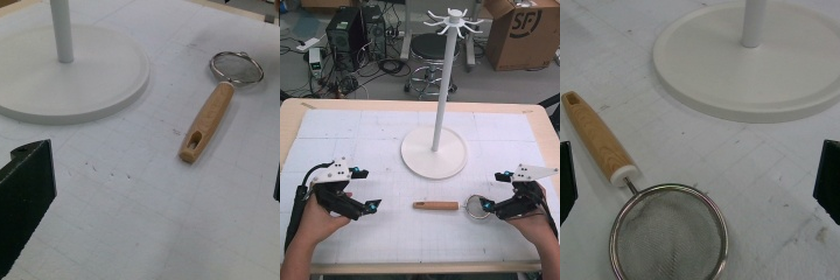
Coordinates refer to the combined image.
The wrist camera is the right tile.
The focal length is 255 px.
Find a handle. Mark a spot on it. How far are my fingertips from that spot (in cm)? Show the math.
Where the fingertips would meet: pixel (686, 154), depth ≈ 11.2 cm
Handle: pixel (597, 140), depth ≈ 19.2 cm
Ahead = object depth - fingertip depth = 19.2 - 11.2 = 8.0 cm
Right of the fingertips ≈ -6.1 cm
Down from the fingertips ≈ -0.6 cm
Distance = √(ahead² + right² + down²) = √(8.0² + (-6.1)² + (-0.6)²) = 10.1 cm
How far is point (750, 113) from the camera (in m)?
0.208
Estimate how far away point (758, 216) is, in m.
0.163
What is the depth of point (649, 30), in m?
0.334
